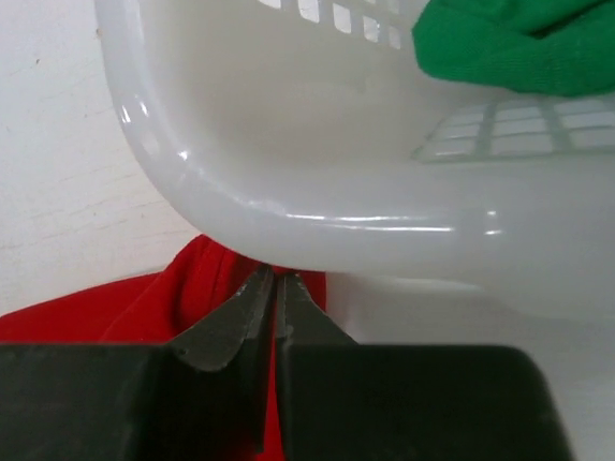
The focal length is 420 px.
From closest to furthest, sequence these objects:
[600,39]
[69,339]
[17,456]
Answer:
[17,456] < [600,39] < [69,339]

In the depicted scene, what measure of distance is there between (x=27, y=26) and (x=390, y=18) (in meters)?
0.21

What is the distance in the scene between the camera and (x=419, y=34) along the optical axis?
144 millimetres

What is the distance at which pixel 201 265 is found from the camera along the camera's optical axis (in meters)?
0.19

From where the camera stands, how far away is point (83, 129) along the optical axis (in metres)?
0.23

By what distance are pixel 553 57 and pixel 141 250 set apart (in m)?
0.20

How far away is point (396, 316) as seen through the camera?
16.8 centimetres

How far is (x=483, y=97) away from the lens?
0.15 metres

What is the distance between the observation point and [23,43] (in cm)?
24.0

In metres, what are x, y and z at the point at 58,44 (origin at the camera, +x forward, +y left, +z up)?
(0.227, 0.139, 0.104)

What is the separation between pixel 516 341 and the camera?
0.495ft

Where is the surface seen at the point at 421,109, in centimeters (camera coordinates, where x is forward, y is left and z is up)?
(14.9, -4.0, 4.2)

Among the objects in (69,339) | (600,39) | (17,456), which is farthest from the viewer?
(69,339)

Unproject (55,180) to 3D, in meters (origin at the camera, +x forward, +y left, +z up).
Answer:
(0.245, 0.151, 0.030)

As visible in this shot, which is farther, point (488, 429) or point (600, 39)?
point (600, 39)

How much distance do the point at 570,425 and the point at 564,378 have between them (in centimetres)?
1.7

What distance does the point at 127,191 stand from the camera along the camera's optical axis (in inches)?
8.68

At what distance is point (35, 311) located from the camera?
0.27m

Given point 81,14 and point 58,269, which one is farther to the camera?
point 58,269

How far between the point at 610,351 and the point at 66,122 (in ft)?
0.90

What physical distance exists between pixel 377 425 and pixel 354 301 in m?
0.15

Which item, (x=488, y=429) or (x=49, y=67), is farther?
(x=49, y=67)

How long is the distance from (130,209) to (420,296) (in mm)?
154
